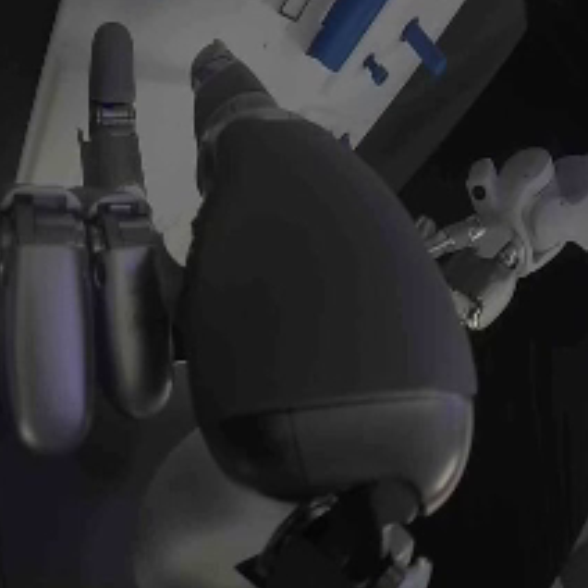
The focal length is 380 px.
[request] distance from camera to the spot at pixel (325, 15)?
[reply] Approximately 7.8 inches.
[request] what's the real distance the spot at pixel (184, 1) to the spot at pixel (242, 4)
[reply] Roughly 1.5 inches in a straight line.
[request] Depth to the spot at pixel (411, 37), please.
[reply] About 11.4 inches.
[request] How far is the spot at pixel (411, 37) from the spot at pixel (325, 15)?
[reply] Somewhere around 5.1 inches.
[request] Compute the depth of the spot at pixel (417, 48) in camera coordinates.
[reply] 11.5 inches or so.
